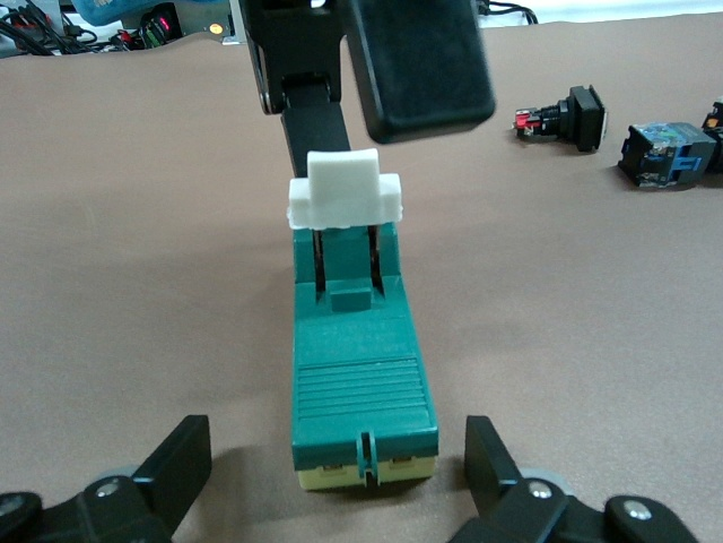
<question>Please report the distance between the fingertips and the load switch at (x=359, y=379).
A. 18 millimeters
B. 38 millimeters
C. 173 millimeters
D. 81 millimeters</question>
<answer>B</answer>
